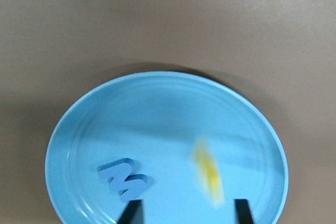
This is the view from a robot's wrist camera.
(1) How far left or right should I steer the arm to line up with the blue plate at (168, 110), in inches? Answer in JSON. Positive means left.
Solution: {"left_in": 0.8}
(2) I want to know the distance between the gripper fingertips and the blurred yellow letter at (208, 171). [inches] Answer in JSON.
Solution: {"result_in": 4.0}
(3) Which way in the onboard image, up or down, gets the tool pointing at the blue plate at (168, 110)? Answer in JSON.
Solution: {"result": "up"}
